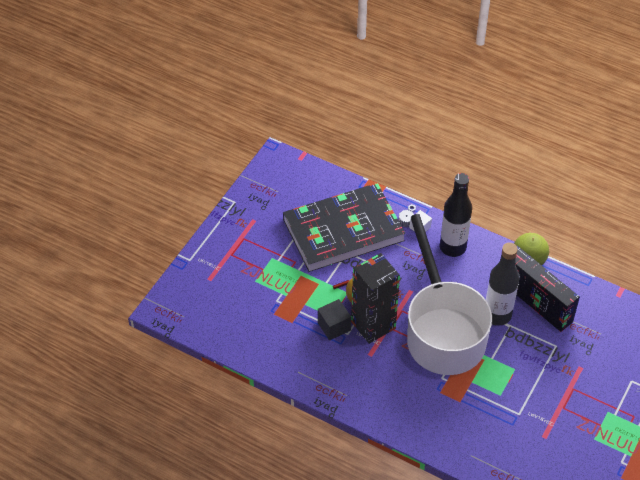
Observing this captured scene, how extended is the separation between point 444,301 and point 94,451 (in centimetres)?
110.5

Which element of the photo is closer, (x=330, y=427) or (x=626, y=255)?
(x=330, y=427)

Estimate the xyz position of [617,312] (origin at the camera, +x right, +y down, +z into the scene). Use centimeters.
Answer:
(63.2, 15.4, 289.1)

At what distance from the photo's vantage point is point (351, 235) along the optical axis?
117.33 inches

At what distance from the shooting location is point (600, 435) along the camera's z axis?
106.77 inches

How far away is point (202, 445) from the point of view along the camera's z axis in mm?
3477

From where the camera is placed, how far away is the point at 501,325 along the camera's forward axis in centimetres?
287.1

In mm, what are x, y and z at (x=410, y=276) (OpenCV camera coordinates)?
(196, 79, 2948)

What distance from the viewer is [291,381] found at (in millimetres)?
2787

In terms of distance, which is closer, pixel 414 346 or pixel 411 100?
pixel 414 346

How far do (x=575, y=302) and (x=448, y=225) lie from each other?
31.4cm

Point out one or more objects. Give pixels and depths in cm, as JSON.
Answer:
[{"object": "pot", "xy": [446, 319], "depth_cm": 287.5}, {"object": "box", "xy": [375, 298], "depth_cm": 272.0}]

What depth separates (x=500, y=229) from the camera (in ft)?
12.797

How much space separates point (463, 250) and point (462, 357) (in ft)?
1.031

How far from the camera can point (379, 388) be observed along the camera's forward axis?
109.34 inches

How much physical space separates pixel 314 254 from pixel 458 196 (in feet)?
1.124

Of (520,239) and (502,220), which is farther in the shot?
(502,220)

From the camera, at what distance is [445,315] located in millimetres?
2881
